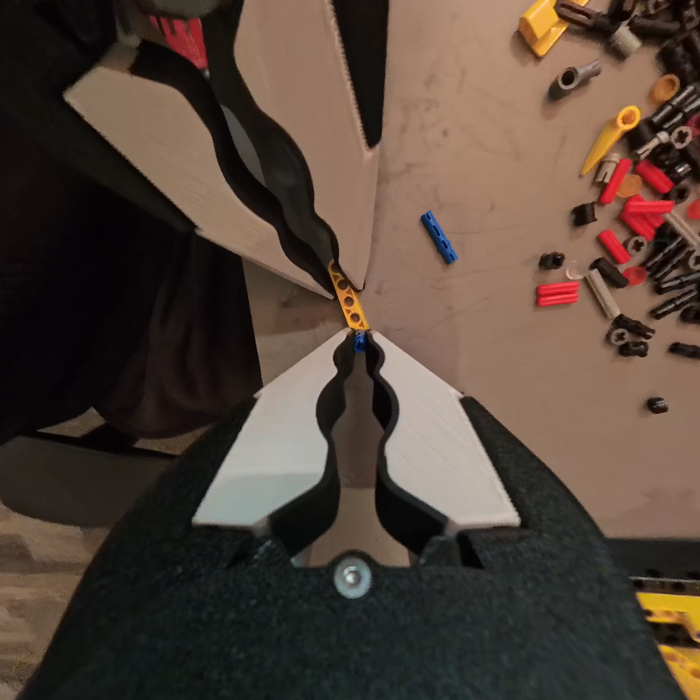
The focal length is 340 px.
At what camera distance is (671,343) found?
145 millimetres

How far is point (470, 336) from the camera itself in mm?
158

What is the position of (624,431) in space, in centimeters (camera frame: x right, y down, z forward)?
(13.5, 4.0, 15.7)

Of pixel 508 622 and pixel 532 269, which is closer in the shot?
pixel 508 622

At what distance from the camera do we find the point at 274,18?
0.075 metres

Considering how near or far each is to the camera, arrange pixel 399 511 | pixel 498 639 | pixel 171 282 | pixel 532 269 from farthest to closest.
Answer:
pixel 171 282 → pixel 532 269 → pixel 399 511 → pixel 498 639

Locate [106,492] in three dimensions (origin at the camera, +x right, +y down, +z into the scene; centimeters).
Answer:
(-23.1, 13.7, 32.2)

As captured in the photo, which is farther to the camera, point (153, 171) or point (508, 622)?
point (153, 171)

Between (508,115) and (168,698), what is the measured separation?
18.7 cm

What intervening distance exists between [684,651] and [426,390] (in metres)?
0.195

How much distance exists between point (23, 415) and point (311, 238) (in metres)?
0.265

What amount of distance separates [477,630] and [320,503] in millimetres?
35

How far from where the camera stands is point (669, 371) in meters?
0.148

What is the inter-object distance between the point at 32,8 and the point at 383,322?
5.18 inches

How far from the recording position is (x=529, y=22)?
0.123m

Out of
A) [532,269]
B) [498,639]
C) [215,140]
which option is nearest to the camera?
[498,639]

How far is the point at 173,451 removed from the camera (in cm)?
63.6

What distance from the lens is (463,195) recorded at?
5.71 inches

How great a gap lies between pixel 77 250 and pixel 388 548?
0.862 ft

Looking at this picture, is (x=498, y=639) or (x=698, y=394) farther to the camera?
(x=698, y=394)

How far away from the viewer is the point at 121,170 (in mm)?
95

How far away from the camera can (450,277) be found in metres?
0.154

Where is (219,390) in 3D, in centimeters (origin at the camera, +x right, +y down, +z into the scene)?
(-12.3, 4.0, 32.3)
